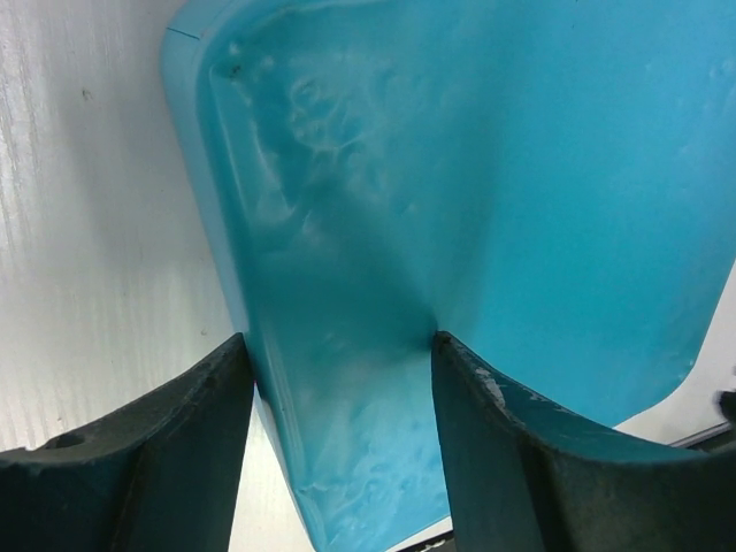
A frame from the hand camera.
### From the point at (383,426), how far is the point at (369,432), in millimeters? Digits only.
5

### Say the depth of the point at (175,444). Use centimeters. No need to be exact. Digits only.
8

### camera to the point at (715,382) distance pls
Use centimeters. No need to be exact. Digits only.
41

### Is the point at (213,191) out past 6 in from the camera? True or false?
False

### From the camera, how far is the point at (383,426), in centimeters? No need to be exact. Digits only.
16

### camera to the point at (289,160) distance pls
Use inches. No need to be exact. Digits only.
4

